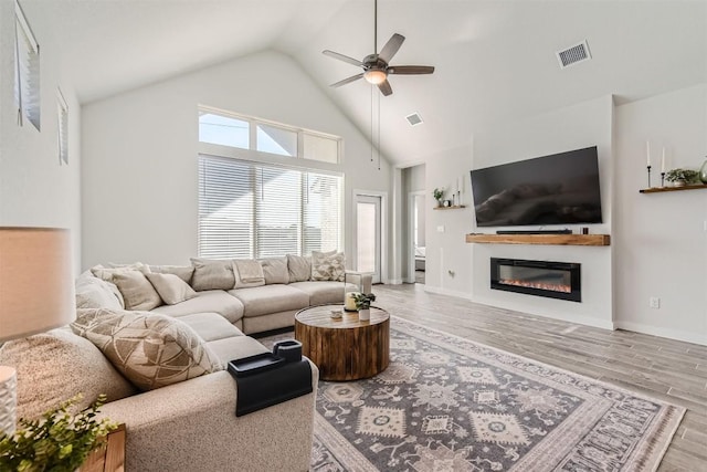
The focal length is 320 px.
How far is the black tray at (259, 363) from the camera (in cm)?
138.3
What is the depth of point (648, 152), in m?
3.775
